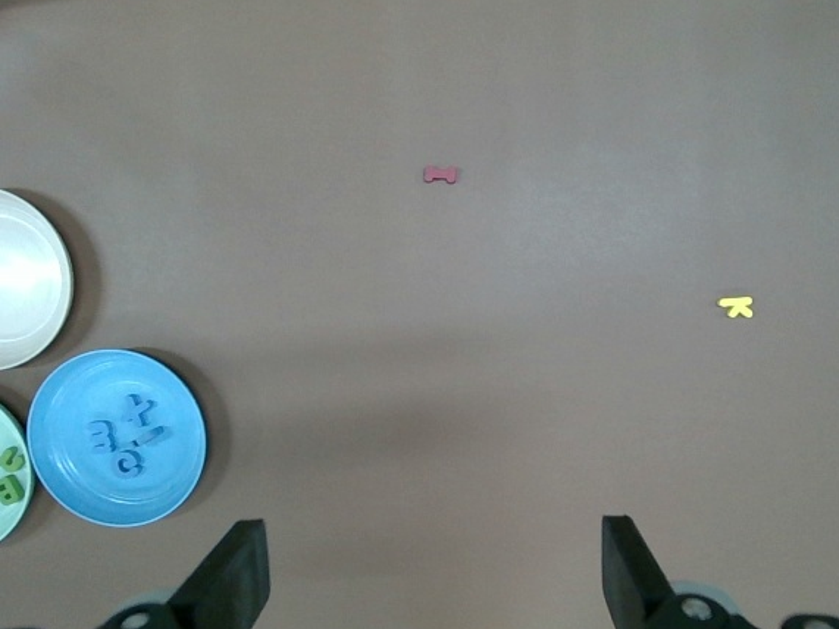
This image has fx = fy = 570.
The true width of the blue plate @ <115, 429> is 19.5 centimeters.
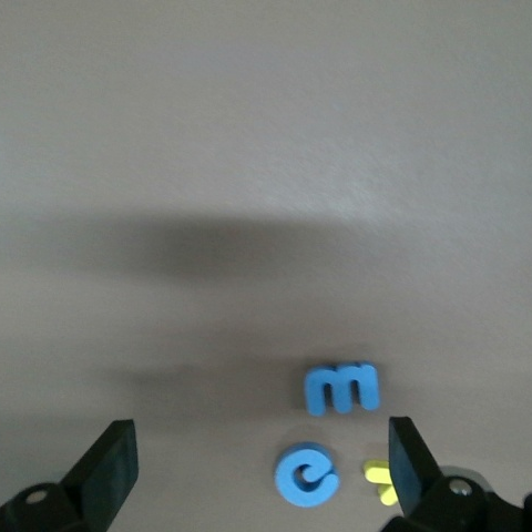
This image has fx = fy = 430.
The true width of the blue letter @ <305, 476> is 3.1 centimeters.
